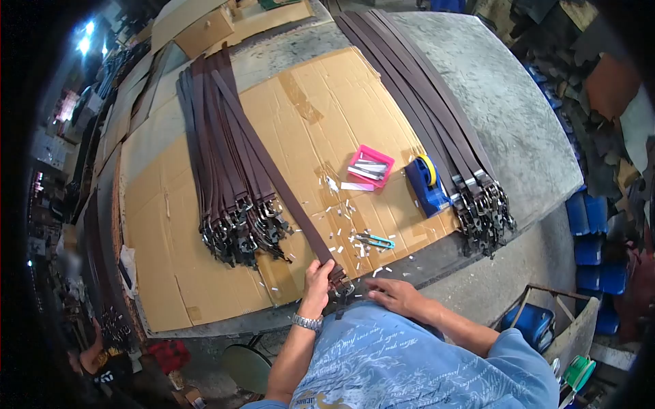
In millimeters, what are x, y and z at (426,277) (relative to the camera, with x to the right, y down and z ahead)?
(224, 187, 537)

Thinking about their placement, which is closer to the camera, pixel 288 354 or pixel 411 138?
pixel 288 354

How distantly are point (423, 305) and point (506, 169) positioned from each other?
1.808ft

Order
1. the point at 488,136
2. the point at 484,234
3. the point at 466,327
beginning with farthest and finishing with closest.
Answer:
the point at 488,136
the point at 484,234
the point at 466,327

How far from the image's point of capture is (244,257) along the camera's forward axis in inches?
22.30

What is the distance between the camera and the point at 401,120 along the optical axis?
1.928 feet

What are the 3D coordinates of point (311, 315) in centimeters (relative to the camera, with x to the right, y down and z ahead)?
(-7.3, 22.0, 40.1)

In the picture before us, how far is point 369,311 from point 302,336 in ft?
0.491

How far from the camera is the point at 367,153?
0.572m

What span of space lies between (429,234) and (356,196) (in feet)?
0.744

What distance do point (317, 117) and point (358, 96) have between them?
0.150 meters

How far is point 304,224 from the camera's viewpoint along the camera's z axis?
0.567 metres

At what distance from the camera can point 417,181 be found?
20.37 inches

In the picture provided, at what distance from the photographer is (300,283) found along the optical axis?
0.539m

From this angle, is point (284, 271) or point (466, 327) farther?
point (284, 271)

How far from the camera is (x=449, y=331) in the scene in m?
0.325

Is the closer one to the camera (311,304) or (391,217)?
(311,304)

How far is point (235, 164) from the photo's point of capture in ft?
1.905

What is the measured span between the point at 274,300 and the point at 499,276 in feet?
4.893

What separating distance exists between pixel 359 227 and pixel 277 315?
0.364 meters

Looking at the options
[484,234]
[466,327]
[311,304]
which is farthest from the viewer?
[484,234]

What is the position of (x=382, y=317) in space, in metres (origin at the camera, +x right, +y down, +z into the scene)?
(0.071, 0.209, 0.369)

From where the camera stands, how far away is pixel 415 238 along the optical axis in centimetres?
54.1
